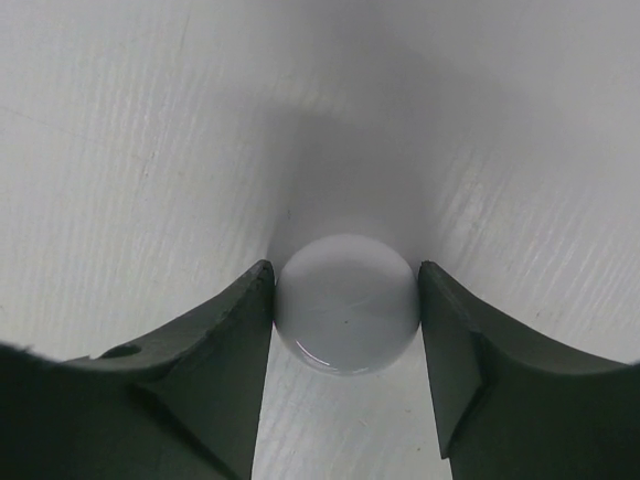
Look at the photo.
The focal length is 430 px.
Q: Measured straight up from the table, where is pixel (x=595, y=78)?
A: Its height is 0.0 inches.
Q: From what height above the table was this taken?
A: It's 5.5 inches up.
